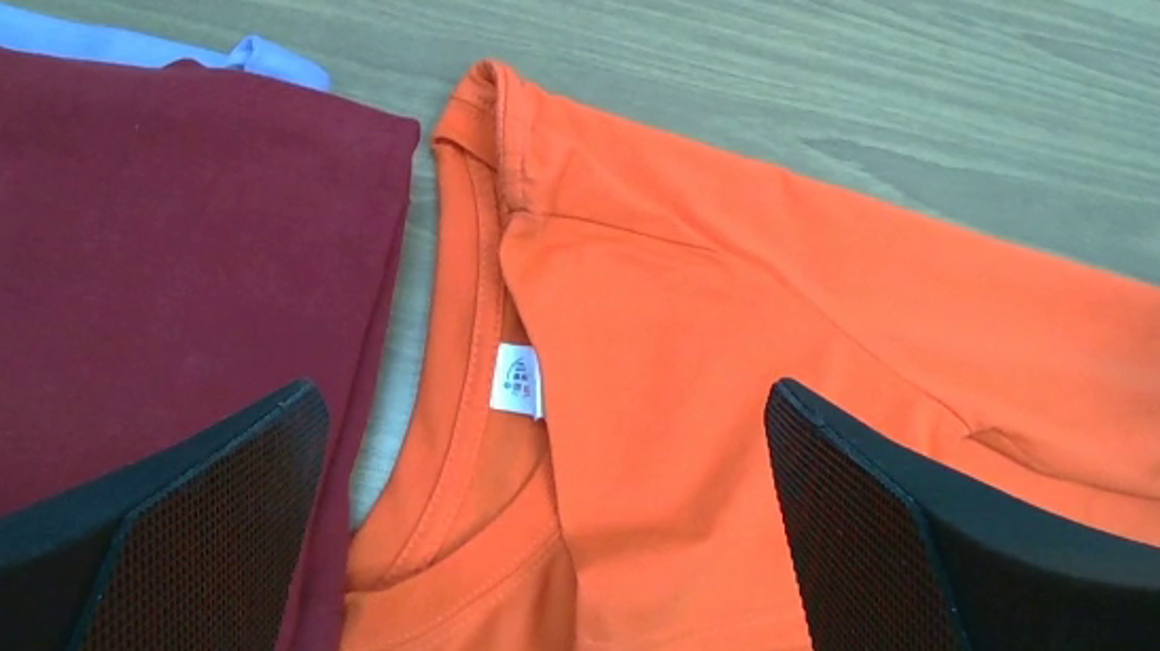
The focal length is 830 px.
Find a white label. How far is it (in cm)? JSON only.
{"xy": [516, 386], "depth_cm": 31.4}
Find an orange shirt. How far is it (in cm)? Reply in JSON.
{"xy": [573, 605], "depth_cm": 28.5}
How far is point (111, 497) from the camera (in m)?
0.091
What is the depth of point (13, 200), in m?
0.261
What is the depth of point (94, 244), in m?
0.261
